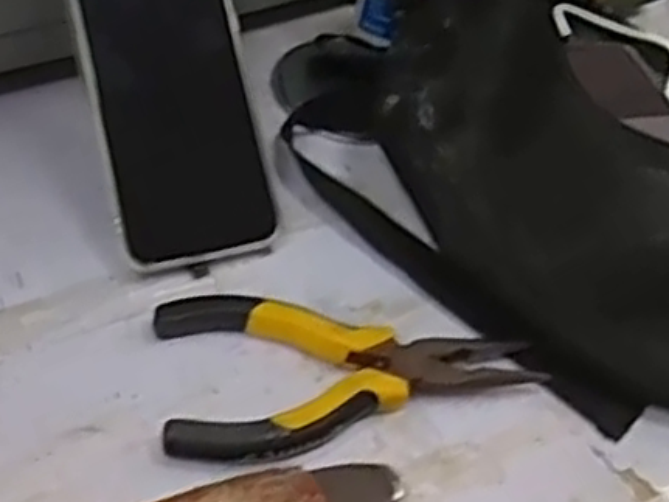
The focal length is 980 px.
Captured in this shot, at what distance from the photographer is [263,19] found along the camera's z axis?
59.2cm

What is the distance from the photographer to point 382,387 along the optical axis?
40.0 centimetres

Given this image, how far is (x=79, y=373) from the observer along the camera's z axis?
1.276 feet

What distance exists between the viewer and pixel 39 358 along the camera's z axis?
0.39m

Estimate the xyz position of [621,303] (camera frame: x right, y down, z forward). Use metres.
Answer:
(0.121, 0.022, 0.455)

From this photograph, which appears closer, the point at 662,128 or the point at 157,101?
the point at 157,101

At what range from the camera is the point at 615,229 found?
45.7cm

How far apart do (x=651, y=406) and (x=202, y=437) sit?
191mm

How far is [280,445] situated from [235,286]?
8.5 centimetres

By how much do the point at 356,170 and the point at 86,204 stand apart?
137 millimetres

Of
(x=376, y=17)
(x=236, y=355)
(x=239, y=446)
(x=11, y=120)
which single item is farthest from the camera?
(x=376, y=17)

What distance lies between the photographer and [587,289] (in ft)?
1.48

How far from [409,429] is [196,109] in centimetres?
16.4

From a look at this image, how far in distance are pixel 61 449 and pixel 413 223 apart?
19.6 centimetres

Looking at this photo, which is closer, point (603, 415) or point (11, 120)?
point (603, 415)

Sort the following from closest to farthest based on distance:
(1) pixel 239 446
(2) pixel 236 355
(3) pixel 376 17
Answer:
(1) pixel 239 446, (2) pixel 236 355, (3) pixel 376 17

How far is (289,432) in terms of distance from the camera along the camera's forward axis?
37.9 centimetres

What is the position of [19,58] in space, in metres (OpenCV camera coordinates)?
(-0.158, -0.097, 0.473)

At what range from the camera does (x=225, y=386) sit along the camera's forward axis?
401 mm

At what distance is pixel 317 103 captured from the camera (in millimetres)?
528

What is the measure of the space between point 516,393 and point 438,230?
0.243 ft

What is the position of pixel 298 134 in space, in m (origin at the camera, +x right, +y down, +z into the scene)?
(-0.019, -0.061, 0.515)

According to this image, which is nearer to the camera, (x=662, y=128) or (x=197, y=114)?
(x=197, y=114)
